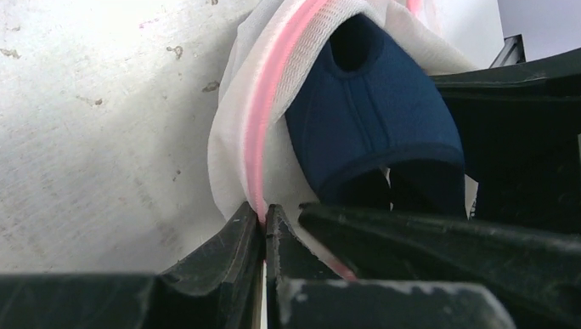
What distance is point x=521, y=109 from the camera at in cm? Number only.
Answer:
15.0
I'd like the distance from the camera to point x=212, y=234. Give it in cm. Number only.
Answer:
18.4
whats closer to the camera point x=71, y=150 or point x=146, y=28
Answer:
point x=71, y=150
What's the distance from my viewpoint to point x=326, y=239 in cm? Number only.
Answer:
12.7
